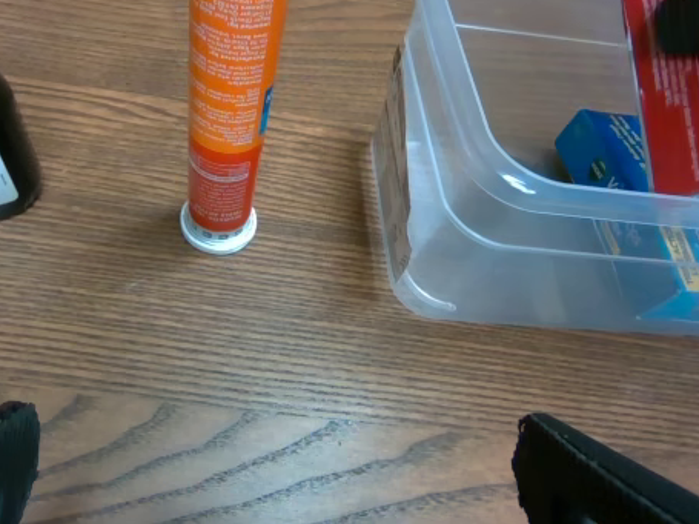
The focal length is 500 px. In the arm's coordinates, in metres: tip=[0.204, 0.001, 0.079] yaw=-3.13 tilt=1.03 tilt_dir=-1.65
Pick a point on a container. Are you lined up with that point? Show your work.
Container: pixel (513, 59)
Spot straight below the gripper: (233, 494)
Error right in the image ~ 0.176 m
Error up in the image ~ 0.273 m
Image right, in the arm's axes = (cos(yaw), sin(yaw)) = (cos(-3.13), sin(-3.13)) = (-1.000, -0.012)
Image up, in the arm's axes = (-sin(yaw), cos(yaw)) = (0.012, -1.000)
Move = error right * image right + error up * image up = 0.176 * (-1.000, -0.012) + 0.273 * (0.012, -1.000) = (-0.173, -0.275) m
Target = tip + move = (0.204, 0.001) + (-0.173, -0.275) = (0.031, -0.274) m
Distance to move = sqrt((-0.173)**2 + (-0.275)**2) = 0.325 m
Lined up (within 0.02 m)? 0.325 >= 0.02, so no
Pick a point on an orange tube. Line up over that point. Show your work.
Orange tube: pixel (237, 17)
Spot straight below the gripper: (233, 494)
Error right in the image ~ -0.014 m
Error up in the image ~ 0.096 m
Image right, in the arm's axes = (cos(yaw), sin(yaw)) = (cos(-3.13), sin(-3.13)) = (-1.000, -0.012)
Image up, in the arm's axes = (-sin(yaw), cos(yaw)) = (0.012, -1.000)
Move = error right * image right + error up * image up = -0.014 * (-1.000, -0.012) + 0.096 * (0.012, -1.000) = (0.015, -0.096) m
Target = tip + move = (0.204, 0.001) + (0.015, -0.096) = (0.219, -0.095) m
Distance to move = sqrt(0.015**2 + (-0.096)**2) = 0.097 m
Lined up to begin with (within 0.02 m)? 0.097 >= 0.02, so no
